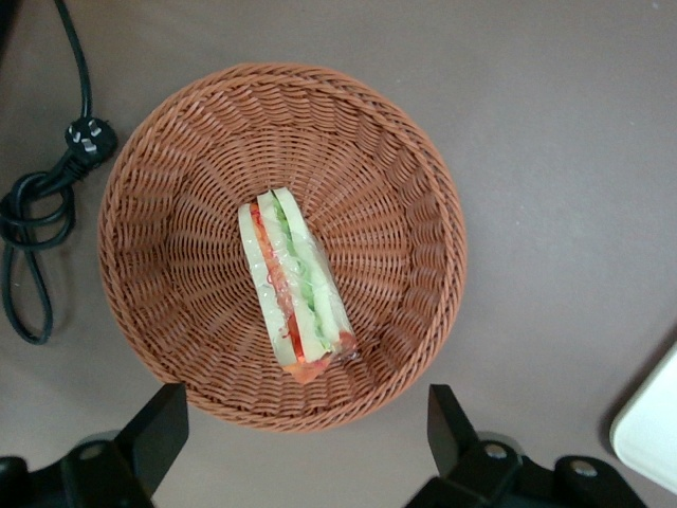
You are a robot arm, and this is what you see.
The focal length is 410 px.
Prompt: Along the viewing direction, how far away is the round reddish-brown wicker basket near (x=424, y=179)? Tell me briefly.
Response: The depth is 30.3 cm.

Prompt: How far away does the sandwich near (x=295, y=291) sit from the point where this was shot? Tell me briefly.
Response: Somewhere near 27.6 cm.

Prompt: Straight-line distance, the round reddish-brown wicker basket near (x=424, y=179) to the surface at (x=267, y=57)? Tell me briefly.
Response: Around 17.3 cm.

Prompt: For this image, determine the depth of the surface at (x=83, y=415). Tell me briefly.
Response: About 41.7 cm from the camera.

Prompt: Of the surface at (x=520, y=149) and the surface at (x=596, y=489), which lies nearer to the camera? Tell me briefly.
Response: The surface at (x=596, y=489) is in front.

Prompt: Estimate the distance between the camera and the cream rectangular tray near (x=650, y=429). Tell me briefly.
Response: Approximately 37.6 cm.

